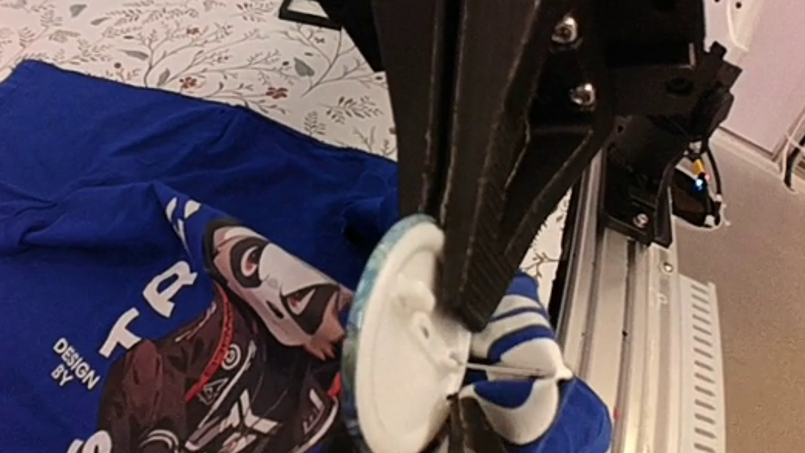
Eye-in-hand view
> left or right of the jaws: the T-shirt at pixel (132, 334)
Left
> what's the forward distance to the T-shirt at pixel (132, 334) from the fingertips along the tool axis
4.1 inches
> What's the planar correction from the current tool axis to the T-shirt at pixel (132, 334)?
Left: 5.6 inches, then down: 3.8 inches
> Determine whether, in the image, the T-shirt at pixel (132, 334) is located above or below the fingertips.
Above
